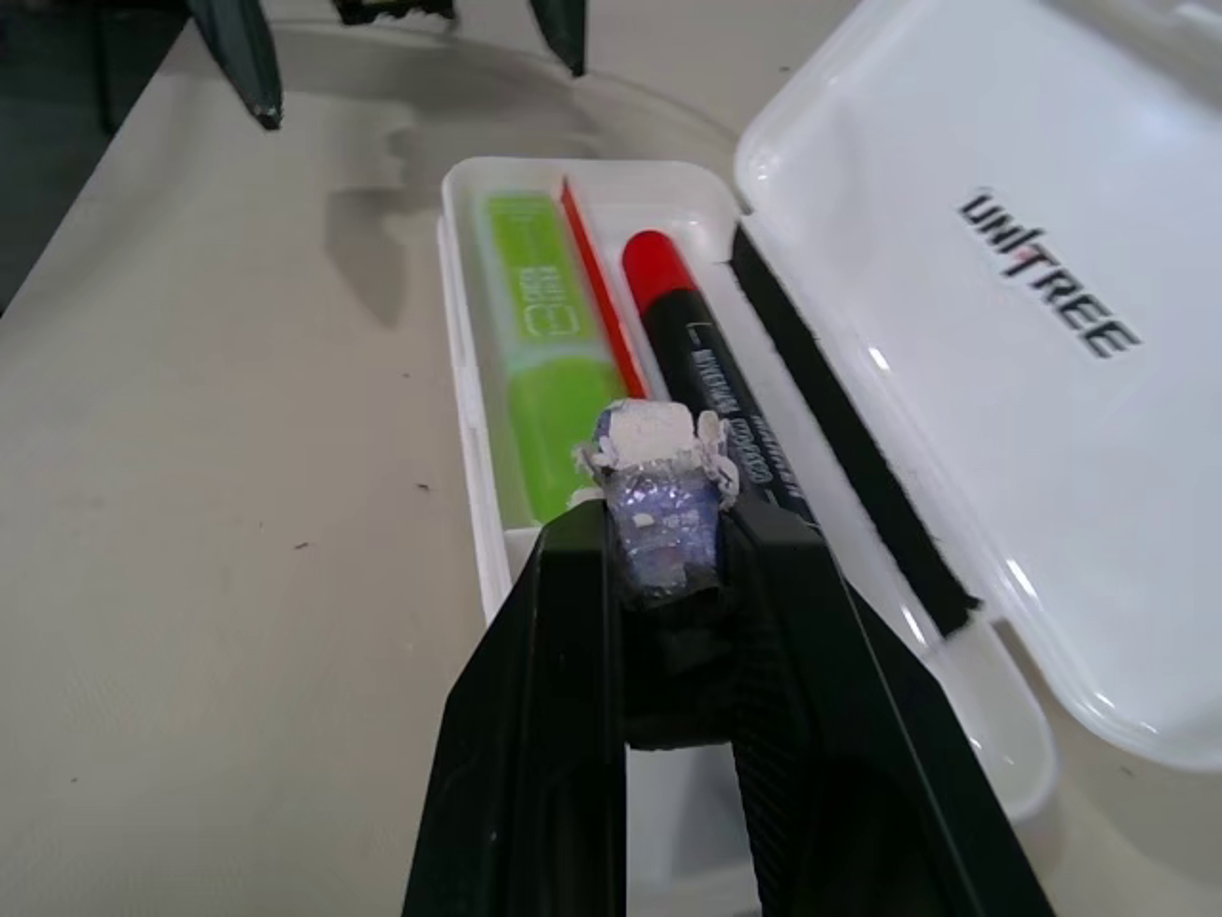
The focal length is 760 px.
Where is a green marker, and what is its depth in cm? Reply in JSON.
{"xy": [562, 371], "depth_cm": 17.4}
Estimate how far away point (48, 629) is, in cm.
13.9
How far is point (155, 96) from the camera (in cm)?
27.5
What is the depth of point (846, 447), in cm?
18.6
